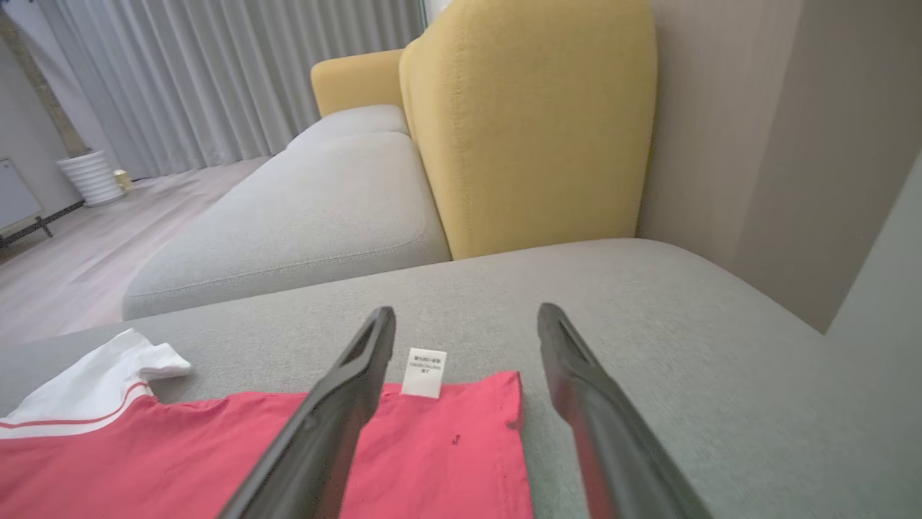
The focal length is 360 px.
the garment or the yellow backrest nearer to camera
The garment
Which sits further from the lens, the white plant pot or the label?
The white plant pot
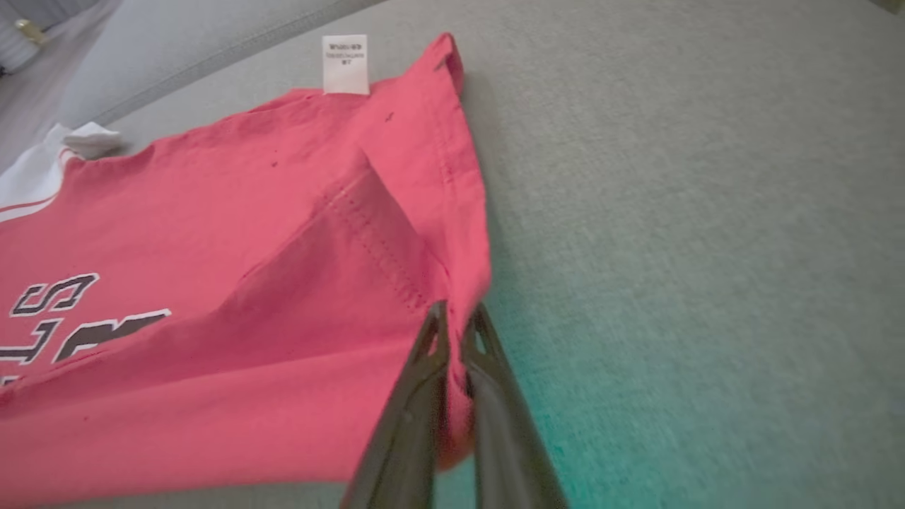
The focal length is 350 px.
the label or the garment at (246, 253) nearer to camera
The garment
